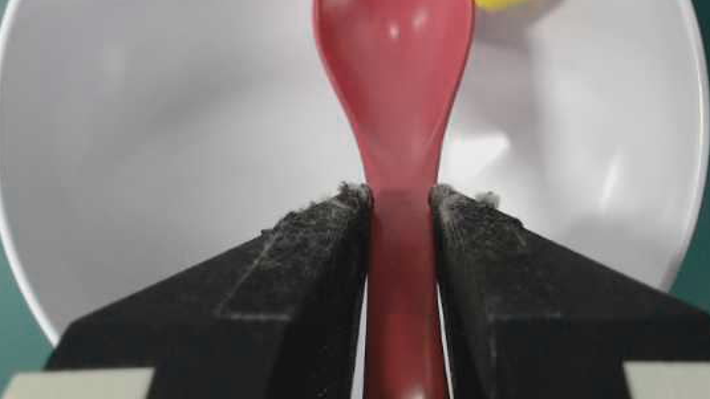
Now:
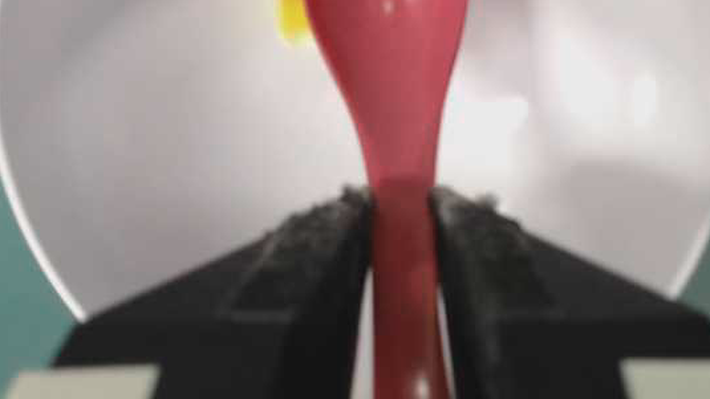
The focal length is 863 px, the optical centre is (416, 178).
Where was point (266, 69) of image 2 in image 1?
[258, 121]
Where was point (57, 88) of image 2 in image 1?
[57, 92]
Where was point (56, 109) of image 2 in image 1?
[52, 111]
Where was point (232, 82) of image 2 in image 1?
[224, 128]
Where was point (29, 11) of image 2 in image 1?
[47, 16]
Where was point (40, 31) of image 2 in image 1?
[53, 37]
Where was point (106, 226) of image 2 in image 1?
[76, 231]
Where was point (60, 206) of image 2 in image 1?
[35, 199]
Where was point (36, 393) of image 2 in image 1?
on the gripper
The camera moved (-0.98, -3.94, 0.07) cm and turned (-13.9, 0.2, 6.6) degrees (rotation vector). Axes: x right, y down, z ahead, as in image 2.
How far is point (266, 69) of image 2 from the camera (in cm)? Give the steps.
Match in image 1: (258, 121)
Lens distortion: small
With the camera's turn undone = (258, 121) rotated by (13.9, -0.2, -6.6) degrees = (230, -77)
Disparity in y = -77 - 69 = -146 px
Pixels from centre = -77 - 178 = -255 px
Depth = (focal length * move down - pixels from centre * move ahead) / disparity = (863 * (-3.94) - (-255) * 0.07) / (-146) = (-3400.22 - (-17.85)) / (-146) = -3382.37 / (-146) = 23.2 cm
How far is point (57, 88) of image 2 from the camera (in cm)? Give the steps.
Match in image 1: (57, 92)
Lens distortion: small
With the camera's turn undone = (57, 92) rotated by (13.9, -0.2, -6.6) degrees = (15, -83)
Disparity in y = -83 - 88 = -171 px
Pixels from centre = -83 - 178 = -261 px
Depth = (focal length * move down - pixels from centre * move ahead) / disparity = (863 * (-3.94) - (-261) * 0.07) / (-171) = (-3400.22 - (-18.27)) / (-171) = -3381.95 / (-171) = 19.8 cm
